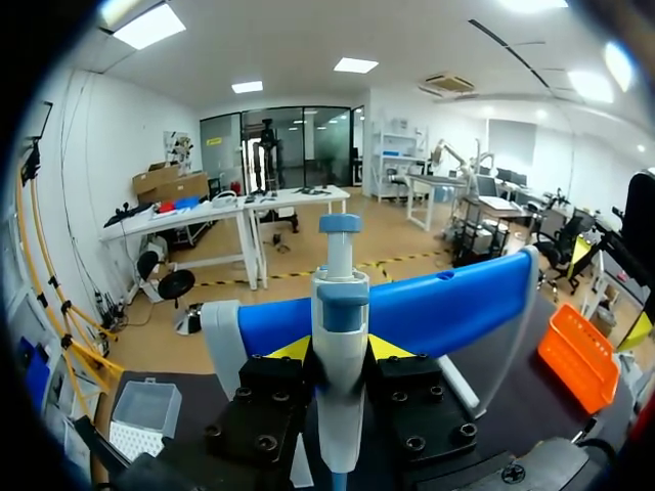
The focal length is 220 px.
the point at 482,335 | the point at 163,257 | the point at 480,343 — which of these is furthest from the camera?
the point at 163,257

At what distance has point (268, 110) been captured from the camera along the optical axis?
4360 mm

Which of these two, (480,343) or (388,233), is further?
(388,233)

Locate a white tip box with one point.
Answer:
(142, 408)

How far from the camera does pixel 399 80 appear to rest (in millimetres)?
2980

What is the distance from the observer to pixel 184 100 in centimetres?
274.5

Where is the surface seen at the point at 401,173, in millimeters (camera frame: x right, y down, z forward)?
(1341, -1739, 4207)

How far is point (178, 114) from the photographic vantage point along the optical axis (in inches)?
108.07

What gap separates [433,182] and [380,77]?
2393 mm

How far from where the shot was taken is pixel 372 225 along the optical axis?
3.12m

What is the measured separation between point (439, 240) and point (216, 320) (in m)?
2.93

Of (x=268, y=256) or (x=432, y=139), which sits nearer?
(x=268, y=256)

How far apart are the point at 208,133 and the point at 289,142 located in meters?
2.18

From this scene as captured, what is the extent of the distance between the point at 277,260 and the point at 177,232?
156.6 cm

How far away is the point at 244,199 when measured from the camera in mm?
1582

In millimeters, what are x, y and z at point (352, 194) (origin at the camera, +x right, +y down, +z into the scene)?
(338, -1407, 4863)

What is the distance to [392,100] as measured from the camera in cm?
366.8

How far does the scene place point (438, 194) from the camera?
4453 mm
